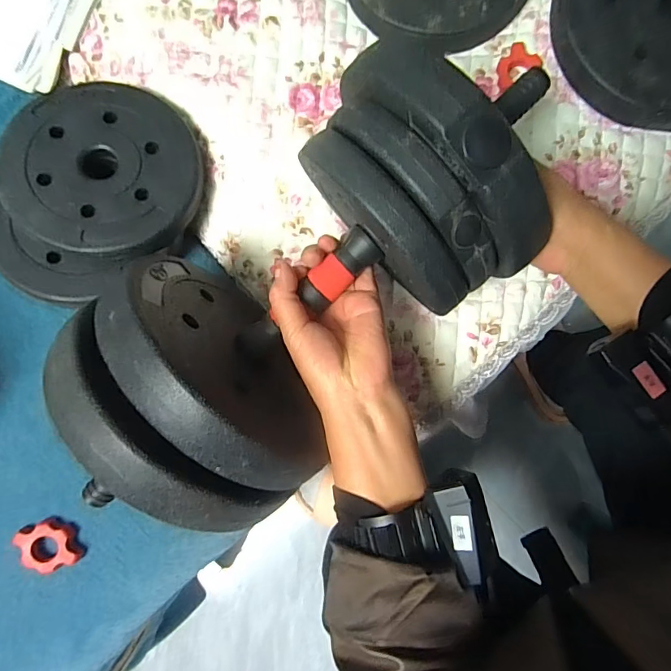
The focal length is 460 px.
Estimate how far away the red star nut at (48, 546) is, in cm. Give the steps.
Edge pixels: (18, 557), (79, 534)
Real size ≈ 5.8 cm
Apparent size = √((79 - 18)² + (557 - 534)²) = 65 px
Depth = focal length × real size / apparent size = 460 × 5.8 / 65 = 41.0 cm
